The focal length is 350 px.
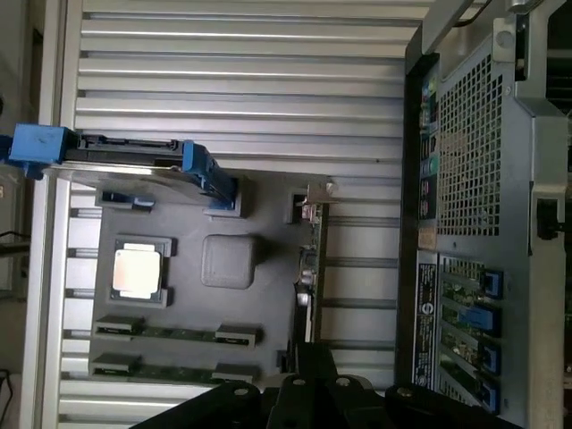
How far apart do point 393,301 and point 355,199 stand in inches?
4.13

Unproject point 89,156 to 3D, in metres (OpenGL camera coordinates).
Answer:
(-0.105, 0.033, -0.188)

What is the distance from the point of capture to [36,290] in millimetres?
341

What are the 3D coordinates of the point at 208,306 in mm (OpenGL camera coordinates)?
(-73, -83, -333)

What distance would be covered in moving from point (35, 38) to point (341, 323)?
1.410 m

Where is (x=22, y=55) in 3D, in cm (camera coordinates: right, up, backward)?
(-83.7, 52.0, -111.1)

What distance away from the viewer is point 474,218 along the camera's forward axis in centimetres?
22.3

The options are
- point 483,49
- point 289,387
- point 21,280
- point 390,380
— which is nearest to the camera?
point 289,387

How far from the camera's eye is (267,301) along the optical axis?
33.4 centimetres

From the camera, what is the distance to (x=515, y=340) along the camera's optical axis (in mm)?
175

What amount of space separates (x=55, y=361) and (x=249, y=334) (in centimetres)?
19.8

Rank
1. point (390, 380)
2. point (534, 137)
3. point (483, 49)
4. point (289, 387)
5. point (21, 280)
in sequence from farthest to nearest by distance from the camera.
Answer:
point (21, 280), point (390, 380), point (483, 49), point (534, 137), point (289, 387)

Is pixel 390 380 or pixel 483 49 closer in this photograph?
pixel 483 49

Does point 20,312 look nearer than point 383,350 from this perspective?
No

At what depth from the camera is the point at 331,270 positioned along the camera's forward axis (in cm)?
34.0

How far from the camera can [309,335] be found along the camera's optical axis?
0.839 ft

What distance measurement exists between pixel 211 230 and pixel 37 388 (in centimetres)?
23.3

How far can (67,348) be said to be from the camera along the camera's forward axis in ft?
1.115

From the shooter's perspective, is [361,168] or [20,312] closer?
[361,168]

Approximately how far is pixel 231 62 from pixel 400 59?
170 mm

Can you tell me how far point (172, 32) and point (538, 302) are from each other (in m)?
0.377

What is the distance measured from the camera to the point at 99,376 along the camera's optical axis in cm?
30.7

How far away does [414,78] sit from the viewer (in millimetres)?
324
